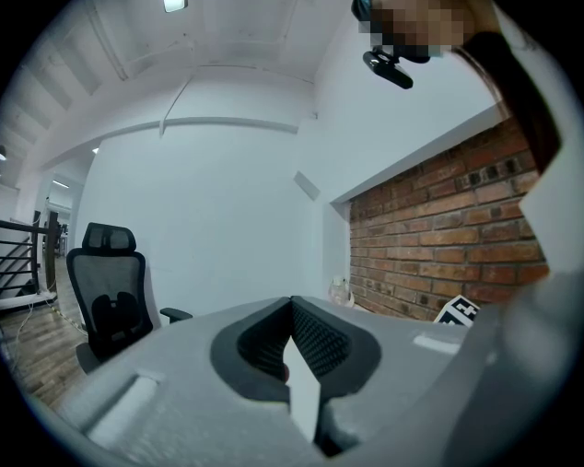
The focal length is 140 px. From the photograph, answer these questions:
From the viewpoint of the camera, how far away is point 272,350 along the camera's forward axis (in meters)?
0.077

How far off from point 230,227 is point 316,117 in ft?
4.120

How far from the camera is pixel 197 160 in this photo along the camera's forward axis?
0.843 metres

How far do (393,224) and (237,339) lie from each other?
0.733 m

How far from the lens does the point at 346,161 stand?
2.307ft

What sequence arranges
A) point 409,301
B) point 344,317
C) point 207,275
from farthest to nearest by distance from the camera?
point 207,275 > point 409,301 > point 344,317

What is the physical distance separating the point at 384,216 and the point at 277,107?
4.107 ft

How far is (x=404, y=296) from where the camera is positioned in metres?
0.474

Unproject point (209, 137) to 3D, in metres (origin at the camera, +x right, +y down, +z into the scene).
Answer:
(-0.653, -0.758, 0.871)

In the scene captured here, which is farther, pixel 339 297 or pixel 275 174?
pixel 275 174

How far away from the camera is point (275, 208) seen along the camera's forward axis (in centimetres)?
95.8

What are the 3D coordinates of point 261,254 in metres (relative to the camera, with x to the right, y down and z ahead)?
(-0.204, 0.141, 0.903)

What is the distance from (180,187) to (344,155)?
3.670 feet

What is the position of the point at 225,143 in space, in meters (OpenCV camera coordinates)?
(-0.517, -0.698, 0.899)

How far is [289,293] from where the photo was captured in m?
0.911

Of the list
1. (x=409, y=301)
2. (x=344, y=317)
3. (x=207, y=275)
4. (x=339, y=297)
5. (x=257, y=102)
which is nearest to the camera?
(x=344, y=317)

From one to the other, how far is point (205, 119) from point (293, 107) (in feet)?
2.566

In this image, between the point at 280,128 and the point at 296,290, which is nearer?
the point at 296,290

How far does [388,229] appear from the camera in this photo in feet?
1.989

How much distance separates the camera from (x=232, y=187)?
35.31 inches

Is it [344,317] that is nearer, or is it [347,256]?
[344,317]

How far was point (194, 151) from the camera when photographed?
839 millimetres
